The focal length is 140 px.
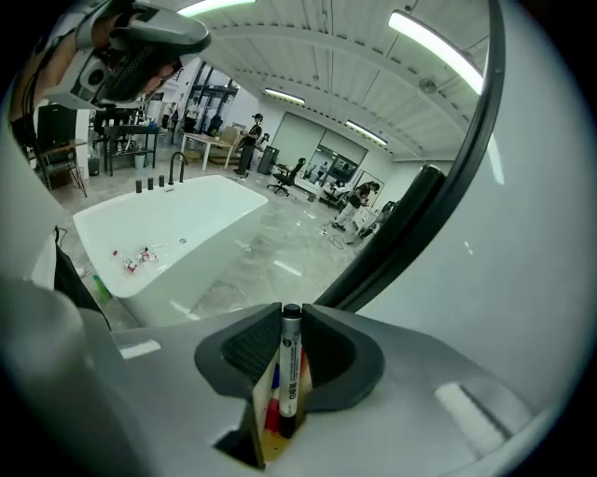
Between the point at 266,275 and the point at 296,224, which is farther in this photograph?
the point at 296,224

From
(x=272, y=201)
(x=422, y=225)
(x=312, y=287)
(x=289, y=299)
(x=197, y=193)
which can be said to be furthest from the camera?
(x=272, y=201)

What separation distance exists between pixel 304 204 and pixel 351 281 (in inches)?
152.31

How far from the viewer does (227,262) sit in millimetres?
1182

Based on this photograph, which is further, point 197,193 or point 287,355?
point 197,193

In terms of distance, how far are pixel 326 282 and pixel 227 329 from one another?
1.840 m

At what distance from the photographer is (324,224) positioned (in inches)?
129.42

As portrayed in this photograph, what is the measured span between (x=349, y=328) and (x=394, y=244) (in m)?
0.068

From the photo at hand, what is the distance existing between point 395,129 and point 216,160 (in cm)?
500.3

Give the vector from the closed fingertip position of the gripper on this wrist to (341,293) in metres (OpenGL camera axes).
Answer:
(0.050, -0.003, -0.020)

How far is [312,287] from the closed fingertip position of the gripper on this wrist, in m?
1.602

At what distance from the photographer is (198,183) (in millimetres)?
1145

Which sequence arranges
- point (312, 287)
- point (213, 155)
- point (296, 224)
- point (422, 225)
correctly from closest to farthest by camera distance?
point (422, 225) → point (312, 287) → point (296, 224) → point (213, 155)

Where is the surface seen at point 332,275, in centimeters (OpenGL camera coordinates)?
(51.4, -56.7, -194.6)

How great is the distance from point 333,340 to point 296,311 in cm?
4.1

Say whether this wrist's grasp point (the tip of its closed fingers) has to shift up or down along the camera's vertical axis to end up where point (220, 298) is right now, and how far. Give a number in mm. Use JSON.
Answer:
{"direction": "down", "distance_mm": 468}

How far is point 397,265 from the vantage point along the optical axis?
8.7cm

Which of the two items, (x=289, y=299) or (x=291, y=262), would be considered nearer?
(x=289, y=299)

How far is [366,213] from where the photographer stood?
12.287ft

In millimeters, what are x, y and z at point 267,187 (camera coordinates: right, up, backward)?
(-806, 1319, -3651)

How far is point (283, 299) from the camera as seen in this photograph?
51.30 inches

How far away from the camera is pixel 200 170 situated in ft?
9.623

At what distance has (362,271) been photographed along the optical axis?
11.2 cm

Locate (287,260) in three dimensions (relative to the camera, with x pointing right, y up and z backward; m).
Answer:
(-0.118, -0.315, -1.791)

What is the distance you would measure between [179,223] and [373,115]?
4.108 m

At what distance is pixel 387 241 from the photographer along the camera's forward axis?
0.096 m

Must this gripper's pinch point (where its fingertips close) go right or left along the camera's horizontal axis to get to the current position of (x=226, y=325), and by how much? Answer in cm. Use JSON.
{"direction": "left", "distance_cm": 3.1}
